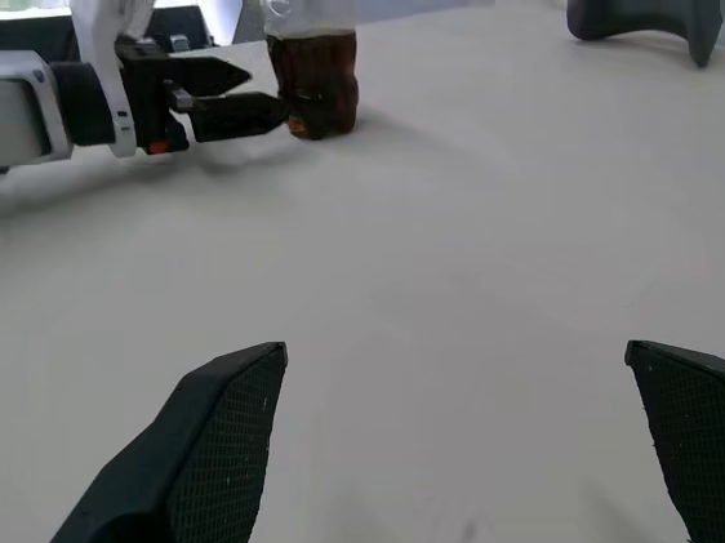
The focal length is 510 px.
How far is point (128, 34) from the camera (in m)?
0.298
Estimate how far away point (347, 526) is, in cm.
14.8
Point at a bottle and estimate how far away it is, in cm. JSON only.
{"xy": [311, 32], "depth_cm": 34.3}
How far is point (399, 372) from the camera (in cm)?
20.0
